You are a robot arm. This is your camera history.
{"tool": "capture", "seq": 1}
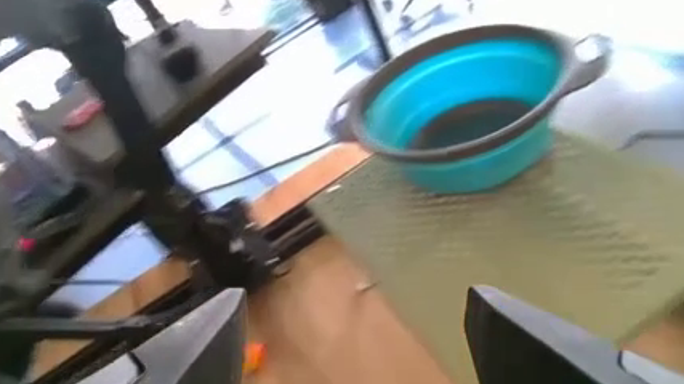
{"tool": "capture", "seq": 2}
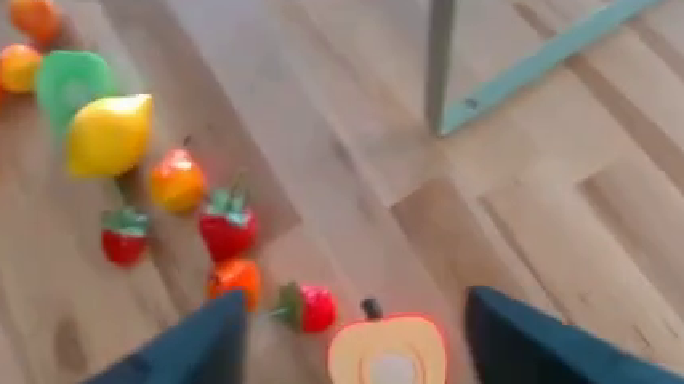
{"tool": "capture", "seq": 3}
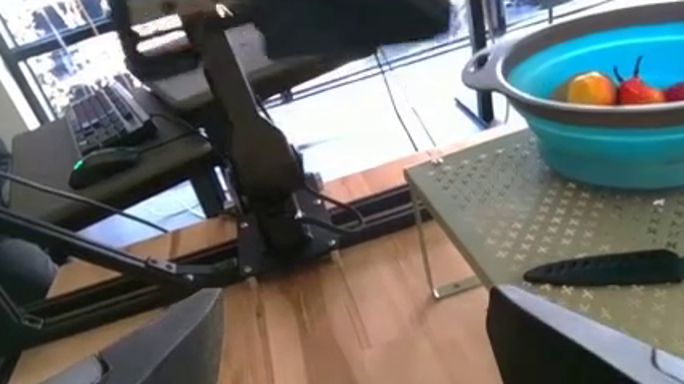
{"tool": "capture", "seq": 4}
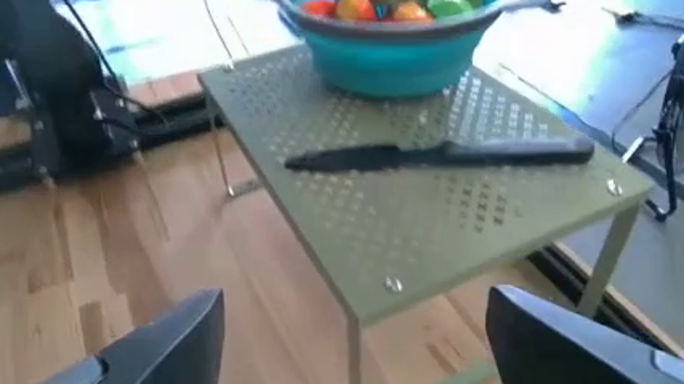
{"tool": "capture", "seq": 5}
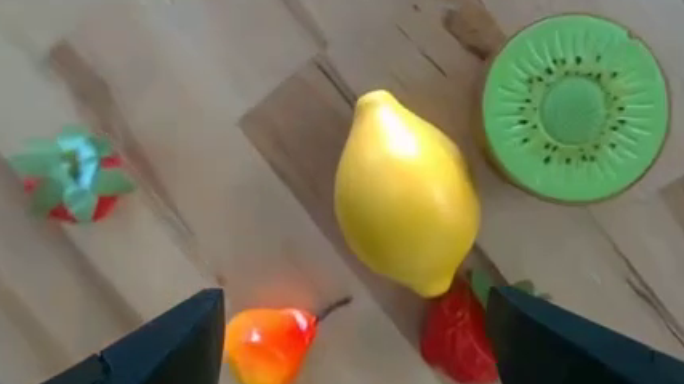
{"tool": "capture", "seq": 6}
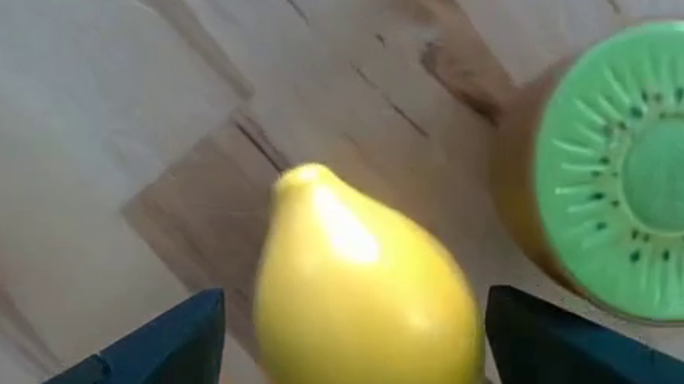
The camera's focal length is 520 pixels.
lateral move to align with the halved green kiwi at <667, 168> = 4.4 centimeters right
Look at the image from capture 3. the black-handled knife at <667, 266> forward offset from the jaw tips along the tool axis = 16.3 centimeters
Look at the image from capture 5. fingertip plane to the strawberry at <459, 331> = 4.2 centimeters
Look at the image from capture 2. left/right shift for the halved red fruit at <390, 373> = 2.3 centimeters right
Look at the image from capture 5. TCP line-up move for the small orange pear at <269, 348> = 2.7 centimeters left, 5.4 centimeters down
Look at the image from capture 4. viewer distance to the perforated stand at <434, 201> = 34.5 centimeters
